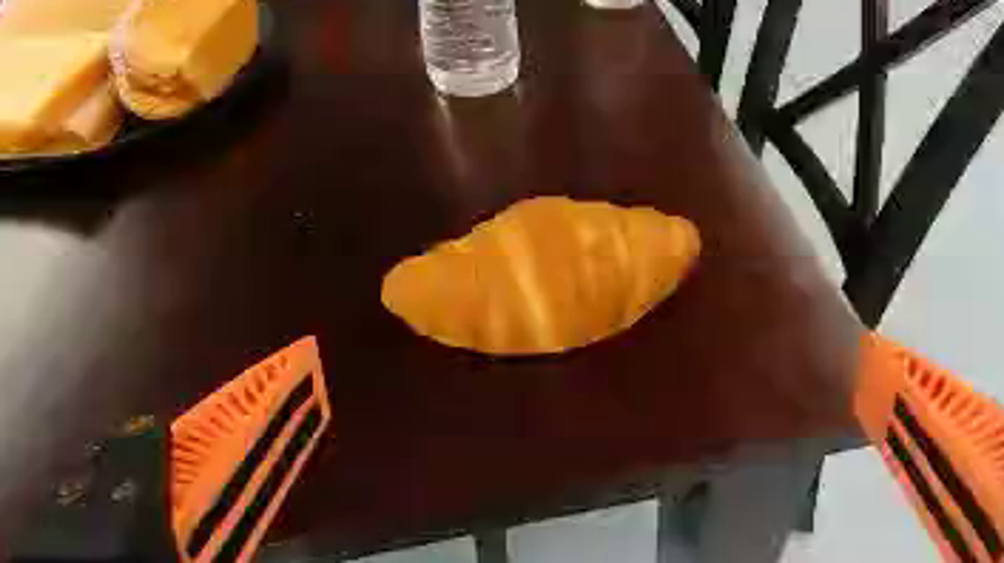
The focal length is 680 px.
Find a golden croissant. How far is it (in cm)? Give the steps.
Pixel: (541, 277)
Opposite edges: (385, 277), (686, 277)
Size in the image = 686 - 385 = 301 px
Actual size: about 13.6 cm
Distance from the camera = focal length * actual size / size in the image = 680 * 13.6 / 301 = 30.7 cm
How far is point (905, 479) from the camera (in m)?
0.159
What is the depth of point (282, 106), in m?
0.456
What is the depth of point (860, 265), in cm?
63.9
